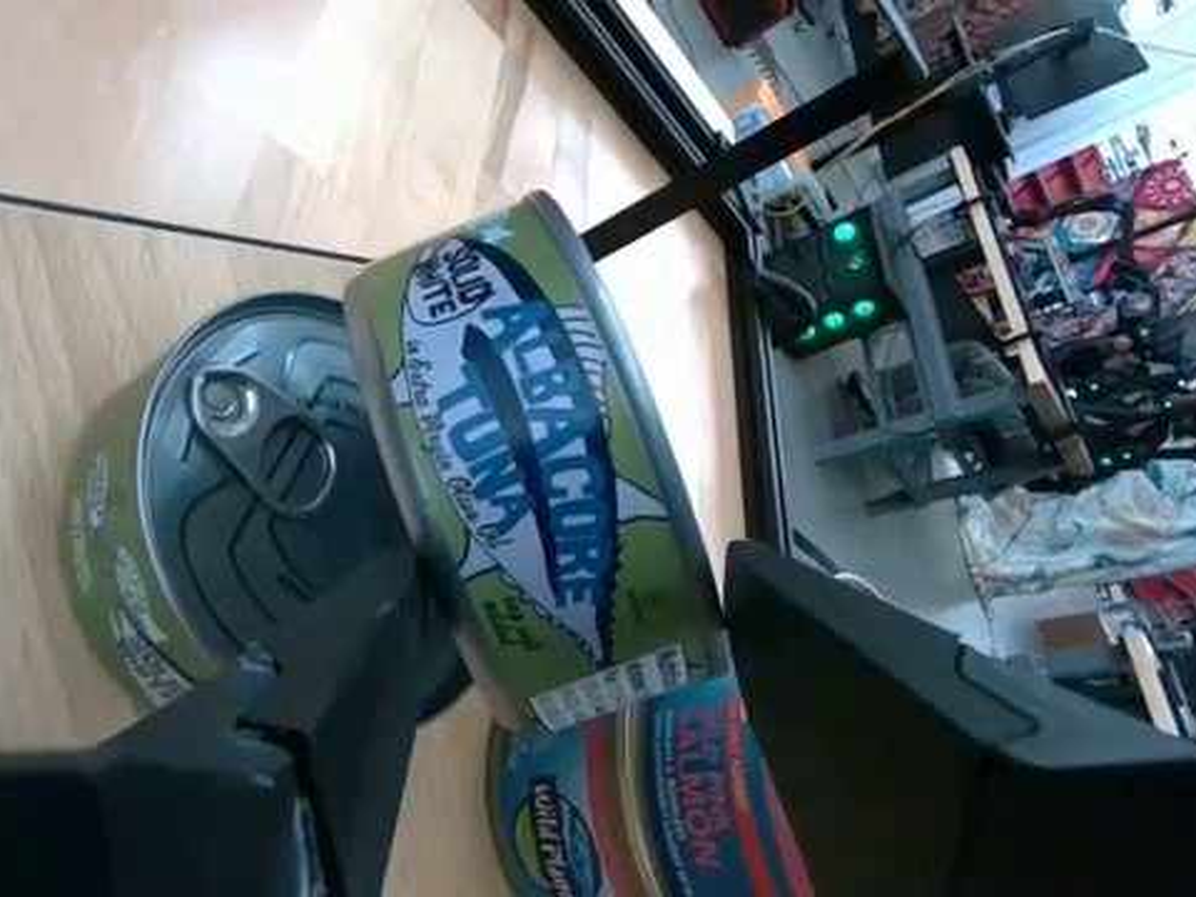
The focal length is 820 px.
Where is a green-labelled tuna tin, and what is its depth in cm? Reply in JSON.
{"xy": [536, 484], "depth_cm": 9.8}
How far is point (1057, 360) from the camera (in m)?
2.893
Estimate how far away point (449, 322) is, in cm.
10.2
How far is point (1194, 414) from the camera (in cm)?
277.1
